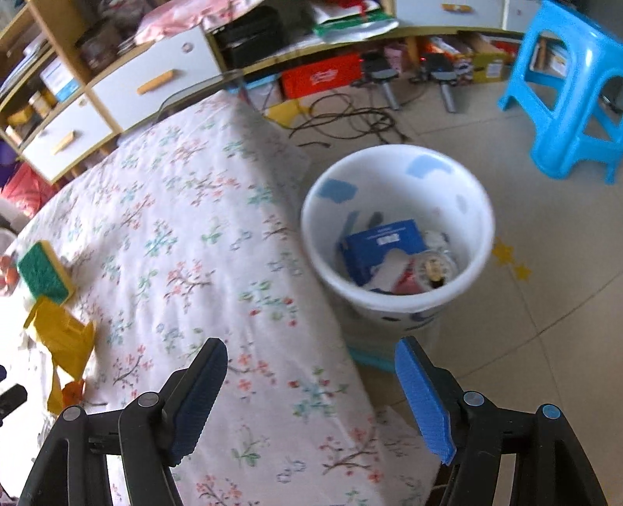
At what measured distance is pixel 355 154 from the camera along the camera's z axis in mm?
278

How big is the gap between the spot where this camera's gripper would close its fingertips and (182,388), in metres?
0.07

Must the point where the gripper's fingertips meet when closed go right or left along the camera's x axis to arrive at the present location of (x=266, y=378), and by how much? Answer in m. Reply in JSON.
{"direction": "left", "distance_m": 0.035}

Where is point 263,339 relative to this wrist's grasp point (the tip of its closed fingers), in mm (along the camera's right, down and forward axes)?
(-39, 25, 74)

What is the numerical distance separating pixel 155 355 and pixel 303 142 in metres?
0.63

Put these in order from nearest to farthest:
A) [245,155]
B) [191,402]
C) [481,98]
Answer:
1. [191,402]
2. [245,155]
3. [481,98]

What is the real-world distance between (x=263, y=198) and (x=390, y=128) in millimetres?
553

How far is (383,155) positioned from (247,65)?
0.62 meters

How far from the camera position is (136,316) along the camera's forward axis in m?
0.23

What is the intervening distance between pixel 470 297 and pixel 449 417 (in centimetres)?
45.7

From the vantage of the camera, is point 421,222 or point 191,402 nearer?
point 191,402

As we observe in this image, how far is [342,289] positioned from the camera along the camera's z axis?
219 mm

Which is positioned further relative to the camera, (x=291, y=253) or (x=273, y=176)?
(x=273, y=176)

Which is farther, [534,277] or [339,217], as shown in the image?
[534,277]

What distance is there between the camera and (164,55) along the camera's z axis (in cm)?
48.4

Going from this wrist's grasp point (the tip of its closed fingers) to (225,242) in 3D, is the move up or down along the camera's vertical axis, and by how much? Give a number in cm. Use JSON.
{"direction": "up", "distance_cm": 5.4}

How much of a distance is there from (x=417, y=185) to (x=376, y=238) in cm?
8.7

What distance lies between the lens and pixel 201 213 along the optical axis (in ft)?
0.89

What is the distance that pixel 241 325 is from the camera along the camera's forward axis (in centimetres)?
21.2

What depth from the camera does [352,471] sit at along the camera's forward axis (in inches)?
5.90

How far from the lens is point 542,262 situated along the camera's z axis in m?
0.42

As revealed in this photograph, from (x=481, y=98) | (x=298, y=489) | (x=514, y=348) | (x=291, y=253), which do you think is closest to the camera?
(x=298, y=489)

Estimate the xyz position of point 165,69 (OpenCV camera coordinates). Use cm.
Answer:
(-40.2, -53.0, 52.2)

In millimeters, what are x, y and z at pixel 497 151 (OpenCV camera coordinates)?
(508, -296, 558)

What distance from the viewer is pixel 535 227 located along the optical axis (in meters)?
0.46

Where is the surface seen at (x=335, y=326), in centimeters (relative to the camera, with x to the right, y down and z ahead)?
(1.9, 5.3, 21.2)

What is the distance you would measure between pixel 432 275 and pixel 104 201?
47.2cm
